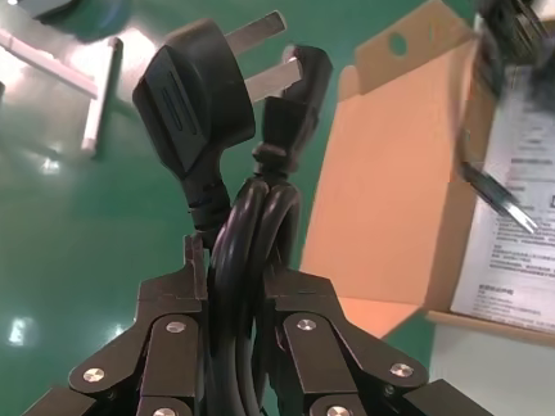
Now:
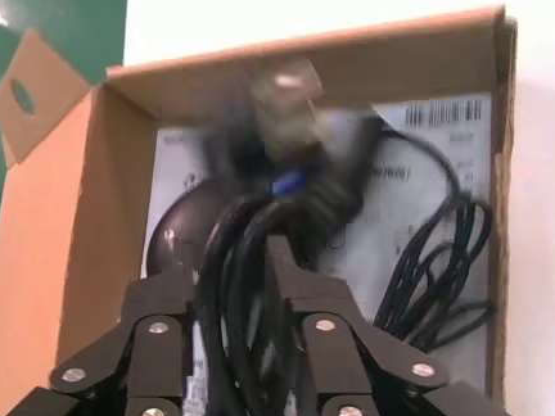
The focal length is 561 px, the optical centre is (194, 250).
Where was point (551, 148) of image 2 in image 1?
out of view
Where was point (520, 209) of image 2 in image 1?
out of view
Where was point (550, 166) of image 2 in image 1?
out of view
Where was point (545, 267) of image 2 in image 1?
out of view
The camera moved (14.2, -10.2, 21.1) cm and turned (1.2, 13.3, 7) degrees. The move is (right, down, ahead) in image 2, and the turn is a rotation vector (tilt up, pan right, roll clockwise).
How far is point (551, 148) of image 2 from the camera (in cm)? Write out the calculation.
In image 1: out of view, so can't triangulate
Depth ≈ 22.7 cm
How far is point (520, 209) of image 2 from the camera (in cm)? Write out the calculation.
In image 1: out of view, so can't triangulate
Depth ≈ 22.9 cm
